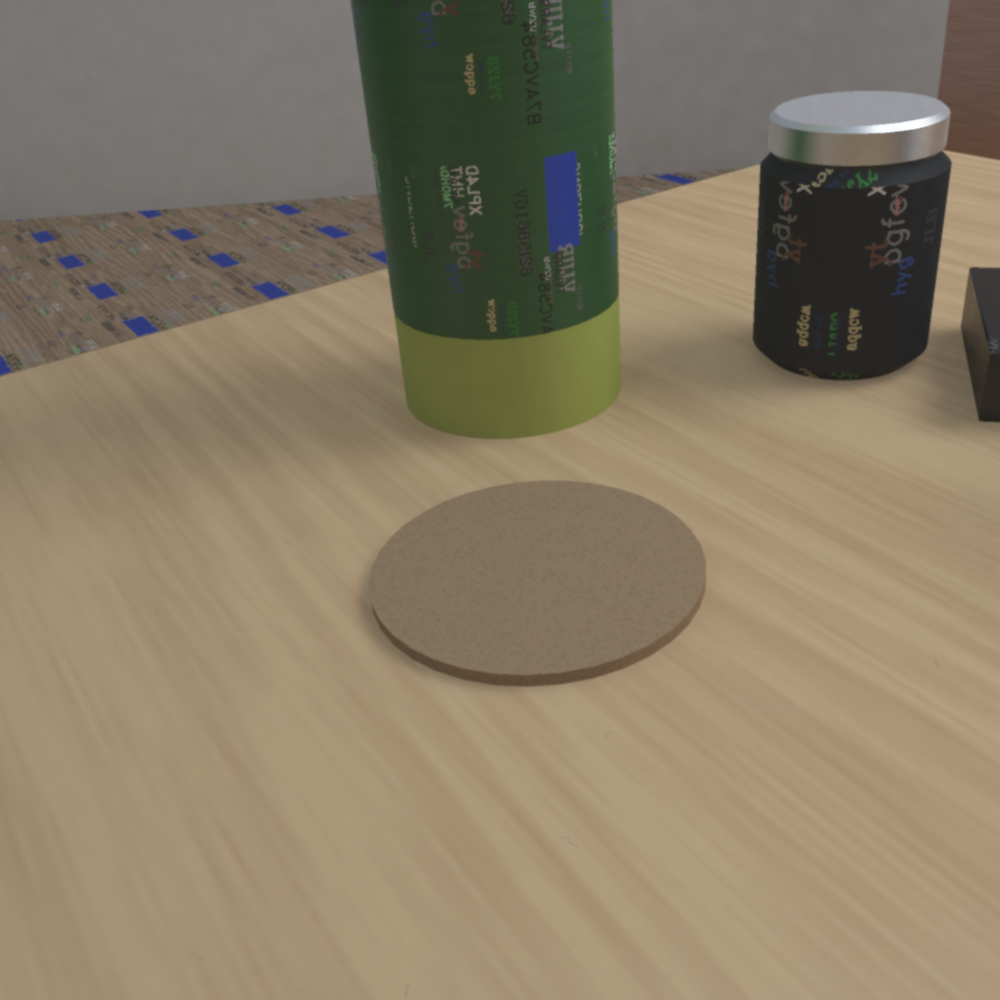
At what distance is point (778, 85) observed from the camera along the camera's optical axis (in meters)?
3.206

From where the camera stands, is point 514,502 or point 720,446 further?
point 720,446

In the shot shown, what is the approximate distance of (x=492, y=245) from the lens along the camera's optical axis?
1.194 feet

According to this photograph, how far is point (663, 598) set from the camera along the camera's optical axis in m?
0.303

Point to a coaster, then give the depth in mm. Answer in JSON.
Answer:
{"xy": [538, 583], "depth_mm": 314}

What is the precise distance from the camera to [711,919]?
0.712ft

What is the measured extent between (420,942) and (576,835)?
0.137 ft

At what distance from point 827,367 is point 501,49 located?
17.4 centimetres

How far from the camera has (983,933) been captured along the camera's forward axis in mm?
209

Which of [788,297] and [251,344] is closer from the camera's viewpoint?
[788,297]

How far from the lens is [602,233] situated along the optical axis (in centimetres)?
38.2

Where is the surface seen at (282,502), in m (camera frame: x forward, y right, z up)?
(0.375, -0.076, -0.001)

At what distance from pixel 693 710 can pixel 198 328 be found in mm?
353

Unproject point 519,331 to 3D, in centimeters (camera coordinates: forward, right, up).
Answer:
(38.0, 0.7, 6.0)

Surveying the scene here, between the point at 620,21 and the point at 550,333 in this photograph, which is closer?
the point at 550,333

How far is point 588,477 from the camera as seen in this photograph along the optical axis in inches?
14.68

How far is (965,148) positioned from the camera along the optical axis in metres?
1.416

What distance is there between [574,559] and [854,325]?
0.524 ft
